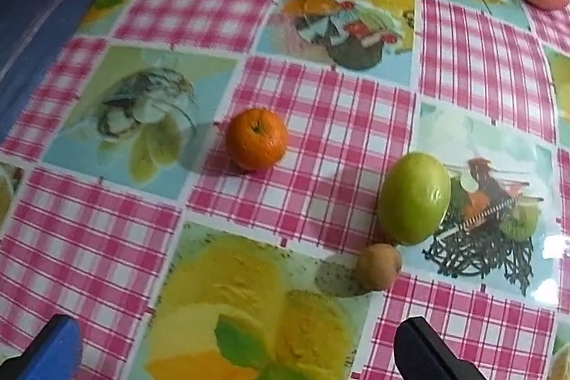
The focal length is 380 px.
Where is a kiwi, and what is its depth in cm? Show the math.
Location: (378, 266)
Edge pixels: (378, 243), (378, 291)
Apparent size = 291 - 243 = 48 px
Real size ≈ 2.4 cm
Distance = focal length · real size / apparent size = 380 · 2.4 / 48 = 19.0 cm
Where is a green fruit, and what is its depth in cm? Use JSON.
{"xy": [415, 198], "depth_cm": 17.3}
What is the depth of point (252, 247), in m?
0.209
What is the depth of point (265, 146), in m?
0.205
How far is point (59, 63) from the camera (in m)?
0.288
